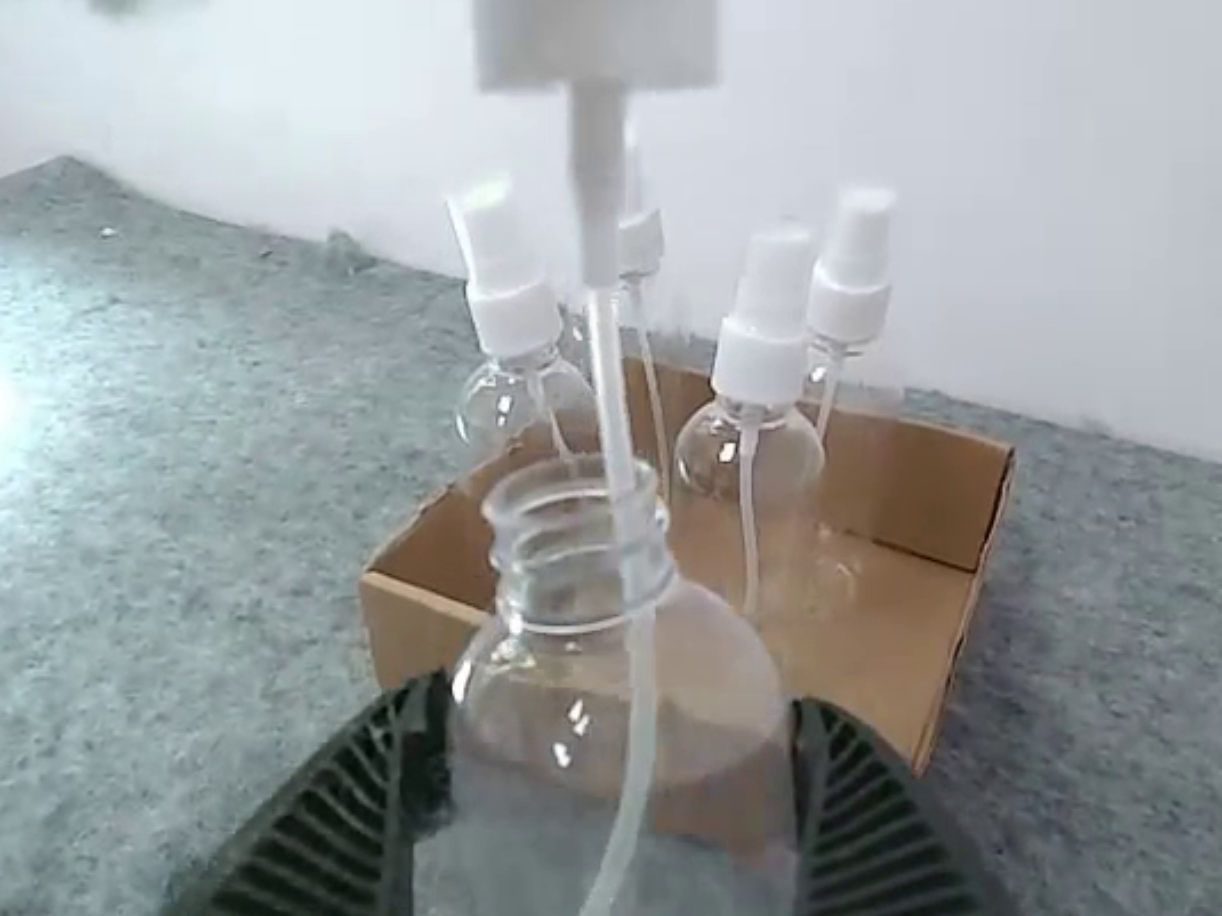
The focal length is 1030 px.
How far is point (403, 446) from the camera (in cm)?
45.9
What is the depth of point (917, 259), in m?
0.484
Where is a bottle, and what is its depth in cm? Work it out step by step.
Location: (519, 722)
Opposite edges: (451, 754), (789, 754)
Apparent size = 789 - 451 = 338 px
Real size ≈ 4.0 cm
Depth = focal length · real size / apparent size = 1030 · 4.0 / 338 = 12.2 cm
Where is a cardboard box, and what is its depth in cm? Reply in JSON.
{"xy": [917, 492], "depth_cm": 38.6}
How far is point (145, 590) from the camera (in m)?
0.375
